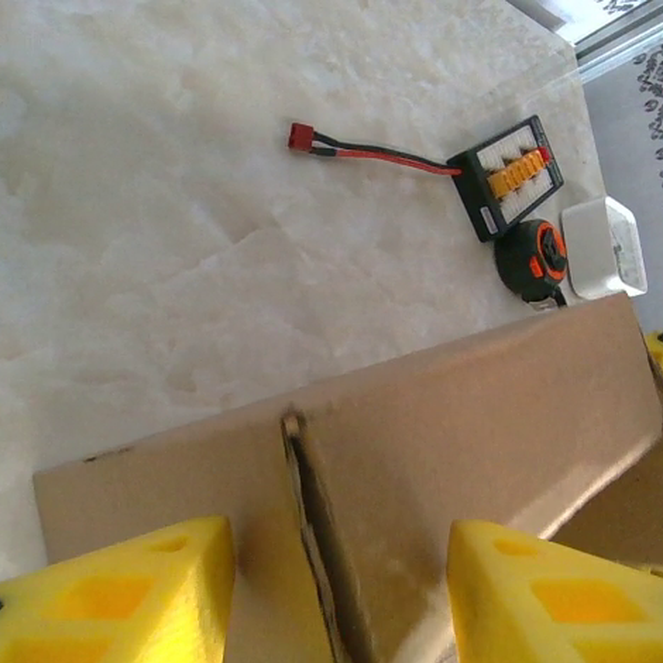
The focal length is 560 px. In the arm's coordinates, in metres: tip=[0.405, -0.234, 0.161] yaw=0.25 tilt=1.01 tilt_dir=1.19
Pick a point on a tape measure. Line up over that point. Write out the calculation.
Tape measure: at (532, 257)
Going straight down, the gripper lands at: (340, 545)
Error right in the picture: about 0.286 m
Error up in the picture: about 0.185 m
Picture right, in the arm's axes = (cos(yaw), sin(yaw)) = (cos(0.25), sin(0.25)) = (0.969, 0.247)
Picture up, in the arm's axes = (-sin(yaw), cos(yaw)) = (-0.247, 0.969)
Move = error right * picture right + error up * picture up = 0.286 * (0.969, 0.247) + 0.185 * (-0.247, 0.969) = (0.231, 0.250) m
Target = tip + move = (0.405, -0.234) + (0.231, 0.250) = (0.636, 0.016) m
Distance to move = sqrt(0.231^2 + 0.250^2) = 0.340 m
Lined up already (within 0.02 m)? 0.340 >= 0.02, so no
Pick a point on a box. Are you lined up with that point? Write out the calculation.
Box: at (538, 426)
Going straight down, the gripper lands at: (340, 545)
Error right in the picture: about 0.066 m
Error up in the picture: about 0.027 m
Picture right, in the arm's axes = (cos(yaw), sin(yaw)) = (cos(0.25), sin(0.25)) = (0.969, 0.247)
Picture up, in the arm's axes = (-sin(yaw), cos(yaw)) = (-0.247, 0.969)
Move = error right * picture right + error up * picture up = 0.066 * (0.969, 0.247) + 0.027 * (-0.247, 0.969) = (0.057, 0.042) m
Target = tip + move = (0.405, -0.234) + (0.057, 0.042) = (0.462, -0.192) m
Distance to move = sqrt(0.057^2 + 0.042^2) = 0.071 m
Lined up (within 0.02 m)? 0.071 >= 0.02, so no
